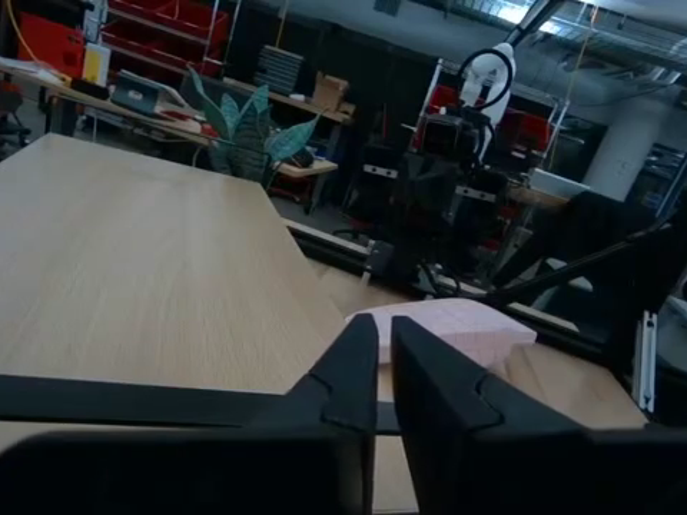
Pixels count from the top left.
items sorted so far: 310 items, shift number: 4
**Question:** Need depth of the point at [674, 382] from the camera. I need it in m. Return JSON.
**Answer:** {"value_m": 0.73}

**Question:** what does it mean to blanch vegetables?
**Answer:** boil briefly, then chill in ice water

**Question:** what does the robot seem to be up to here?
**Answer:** its gripper seems to be near a pale pink object at the table, maybe to handle it, but the exact task isn't clear.

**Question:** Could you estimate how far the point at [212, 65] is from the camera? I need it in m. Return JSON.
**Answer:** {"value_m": 4.57}

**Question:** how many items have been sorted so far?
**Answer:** 310 items have been sorted so far.

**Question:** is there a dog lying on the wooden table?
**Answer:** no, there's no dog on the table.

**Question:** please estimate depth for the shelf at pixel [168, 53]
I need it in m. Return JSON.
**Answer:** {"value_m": 4.52}

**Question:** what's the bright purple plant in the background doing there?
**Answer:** the plant is green, not purple

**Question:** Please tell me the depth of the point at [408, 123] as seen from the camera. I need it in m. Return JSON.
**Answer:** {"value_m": 4.50}

